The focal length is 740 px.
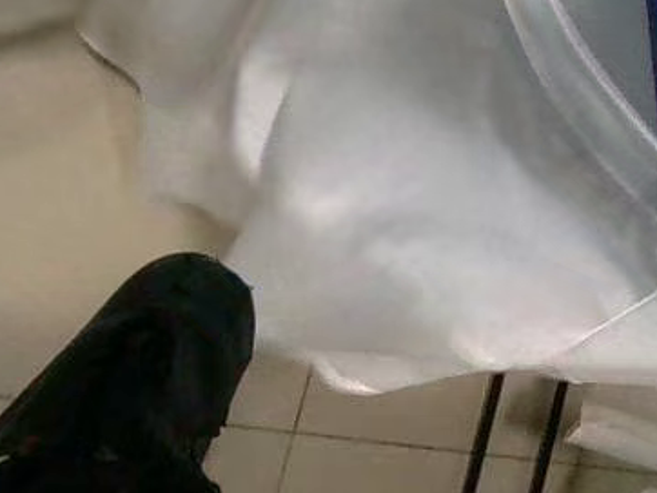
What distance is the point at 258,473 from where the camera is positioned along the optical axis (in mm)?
938

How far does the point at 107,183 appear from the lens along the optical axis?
845 millimetres

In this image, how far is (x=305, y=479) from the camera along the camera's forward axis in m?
0.963

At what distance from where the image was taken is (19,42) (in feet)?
2.598

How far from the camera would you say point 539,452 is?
111.2 centimetres

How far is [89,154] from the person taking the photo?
834 millimetres

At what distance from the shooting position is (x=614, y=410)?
846 millimetres

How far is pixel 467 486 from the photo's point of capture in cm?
106.0
